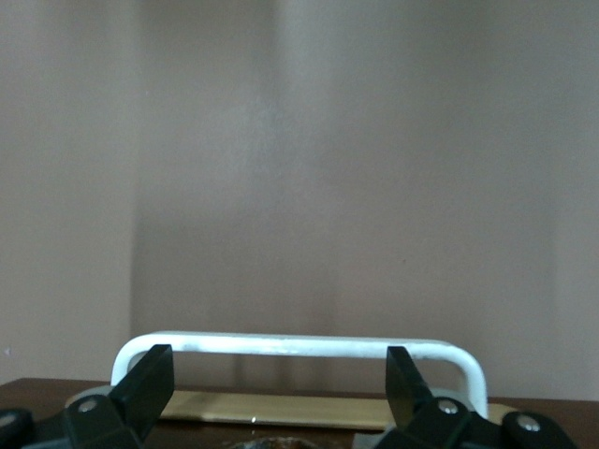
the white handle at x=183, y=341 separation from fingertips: 5.0 cm
